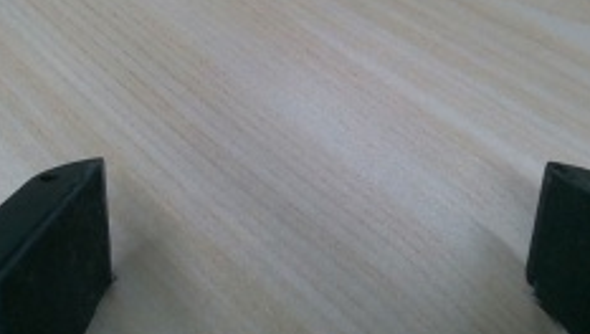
How much distance lies between the spot at pixel (398,315) and the spot at pixel (6,82), point to point?
(A) 97 mm (B) 176 mm
A
If you stretched a string from the spot at pixel (279,228) straight to the spot at pixel (59,150), how long would it be?
(A) 73 mm (B) 49 mm
B
Along the viewing direction, how far away is the spot at pixel (279,228)?
(A) 107 mm (B) 31 mm (C) 200 mm (D) 57 mm
A
How far off is the spot at pixel (29,223) from whoever took this picture?
(A) 16 mm (B) 65 mm (C) 32 mm
B
Seen from the camera, which is farther off, the spot at pixel (302,264) or the spot at pixel (239,56)?
(A) the spot at pixel (302,264) (B) the spot at pixel (239,56)
B
From the camera's point of view, is the spot at pixel (59,150) more than 200 mm away?
(A) Yes (B) No
B
Estimate the distance between the camera and the spot at pixel (398,315).
(A) 101 mm (B) 68 mm
A
How distant is the spot at pixel (302,264) from the spot at pixel (29,223)?
(A) 25 mm (B) 240 mm (C) 112 mm (D) 53 mm
D
